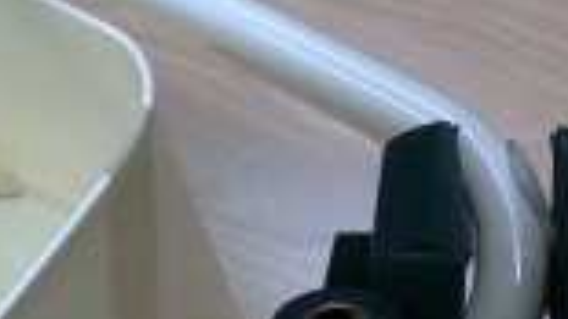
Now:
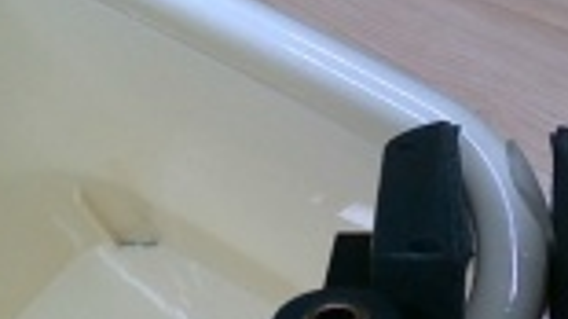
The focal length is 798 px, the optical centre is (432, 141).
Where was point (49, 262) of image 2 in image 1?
out of view
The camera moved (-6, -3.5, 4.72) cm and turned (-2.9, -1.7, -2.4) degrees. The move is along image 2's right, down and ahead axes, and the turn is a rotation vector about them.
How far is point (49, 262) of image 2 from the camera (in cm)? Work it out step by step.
Match in image 1: out of view, so can't triangulate
Depth ≈ 25.4 cm
